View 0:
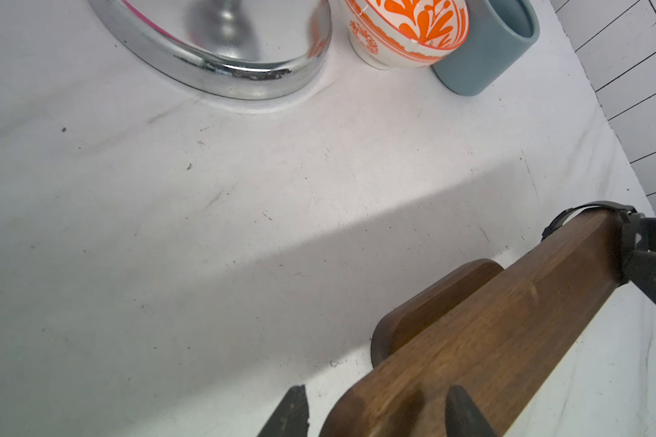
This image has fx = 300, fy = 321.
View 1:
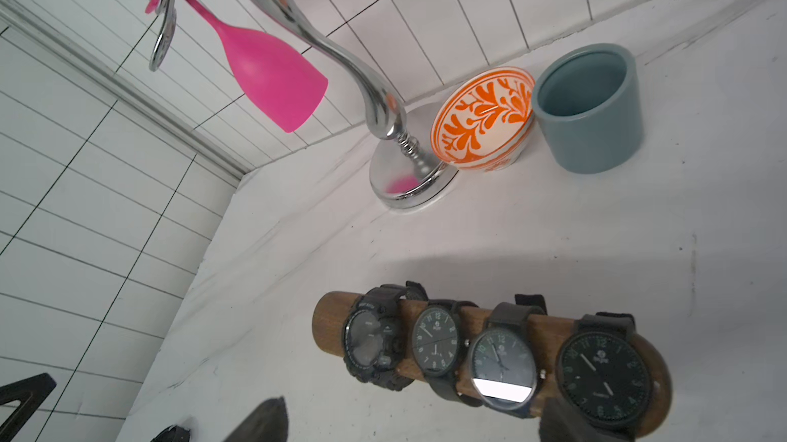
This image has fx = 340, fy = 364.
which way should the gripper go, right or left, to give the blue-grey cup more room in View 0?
left
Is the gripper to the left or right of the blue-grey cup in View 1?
left
